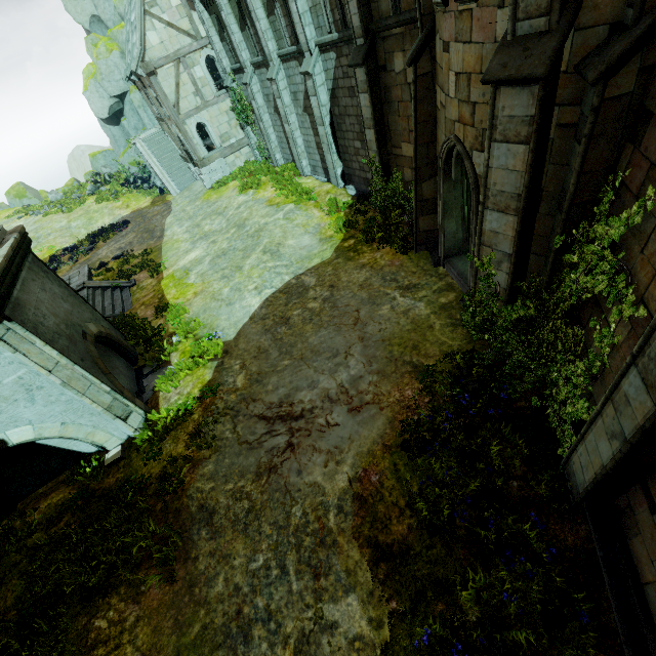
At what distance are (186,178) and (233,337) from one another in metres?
22.2

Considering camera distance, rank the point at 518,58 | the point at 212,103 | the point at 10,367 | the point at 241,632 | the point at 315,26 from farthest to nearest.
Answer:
the point at 212,103, the point at 315,26, the point at 10,367, the point at 241,632, the point at 518,58

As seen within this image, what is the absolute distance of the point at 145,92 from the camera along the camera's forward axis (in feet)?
81.2

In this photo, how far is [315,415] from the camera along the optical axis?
8172 mm

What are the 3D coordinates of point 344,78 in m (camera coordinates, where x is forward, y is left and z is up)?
(12.74, -0.66, 9.70)

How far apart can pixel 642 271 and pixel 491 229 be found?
2.62 metres

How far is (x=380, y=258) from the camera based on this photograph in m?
11.8

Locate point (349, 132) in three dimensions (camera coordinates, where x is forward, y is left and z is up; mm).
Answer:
(14289, -915, 8506)

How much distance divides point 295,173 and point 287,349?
13314 millimetres

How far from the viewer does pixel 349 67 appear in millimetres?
11344

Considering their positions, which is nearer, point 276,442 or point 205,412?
point 276,442

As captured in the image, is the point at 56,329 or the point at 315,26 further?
the point at 315,26

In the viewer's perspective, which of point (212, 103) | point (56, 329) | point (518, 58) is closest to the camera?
point (518, 58)

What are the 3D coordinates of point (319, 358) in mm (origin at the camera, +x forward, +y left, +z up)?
(9438, 251, -870)

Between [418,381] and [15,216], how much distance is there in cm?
5144

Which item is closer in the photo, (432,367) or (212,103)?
(432,367)

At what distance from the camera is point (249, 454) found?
26.0ft

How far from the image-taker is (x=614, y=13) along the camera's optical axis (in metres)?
4.09

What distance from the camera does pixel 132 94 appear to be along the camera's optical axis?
99.9 feet

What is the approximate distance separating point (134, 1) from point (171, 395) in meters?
24.0

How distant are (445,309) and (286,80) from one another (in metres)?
14.7

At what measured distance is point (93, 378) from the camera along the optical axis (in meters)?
7.98

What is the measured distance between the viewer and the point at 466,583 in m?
5.16
